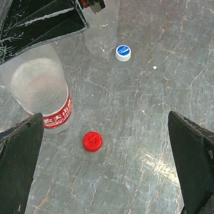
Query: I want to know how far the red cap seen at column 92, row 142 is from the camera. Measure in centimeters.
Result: Around 35.7 cm.
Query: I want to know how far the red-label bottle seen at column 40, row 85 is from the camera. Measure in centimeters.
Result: Around 23.2 cm.
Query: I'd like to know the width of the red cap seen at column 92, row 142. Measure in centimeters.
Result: 3.3 cm, roughly.
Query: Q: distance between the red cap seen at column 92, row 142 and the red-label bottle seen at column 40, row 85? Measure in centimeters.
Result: Best guess: 16.0 cm.
